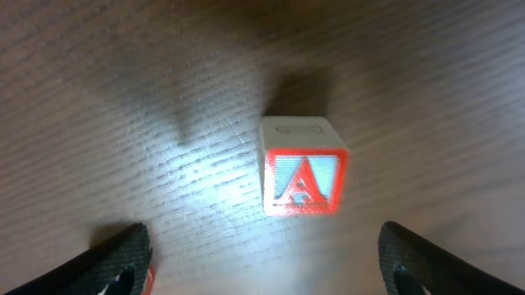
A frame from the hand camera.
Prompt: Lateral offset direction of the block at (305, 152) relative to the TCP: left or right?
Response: I'd say right.

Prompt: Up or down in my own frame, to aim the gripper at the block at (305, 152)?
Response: Go up.

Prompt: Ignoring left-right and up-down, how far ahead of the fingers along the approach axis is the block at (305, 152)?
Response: Close to 0.4 in.

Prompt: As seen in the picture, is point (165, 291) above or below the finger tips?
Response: In the picture, point (165, 291) is below the finger tips.

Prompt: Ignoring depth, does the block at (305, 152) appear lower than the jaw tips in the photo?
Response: No.

